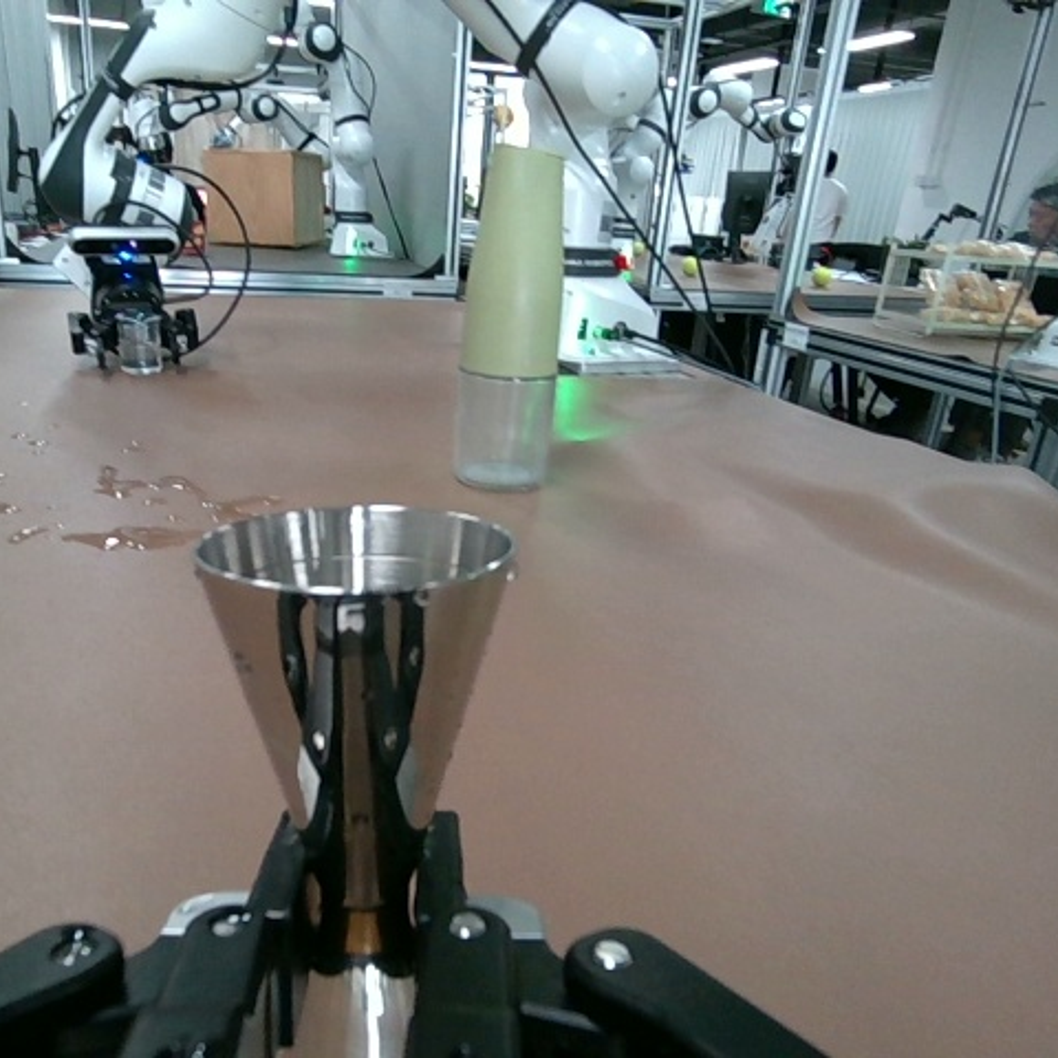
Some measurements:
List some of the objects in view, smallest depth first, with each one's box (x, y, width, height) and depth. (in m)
small clear glass: [454, 368, 101, 124], 0.618 m
small clear glass: [117, 311, 48, 64], 0.936 m

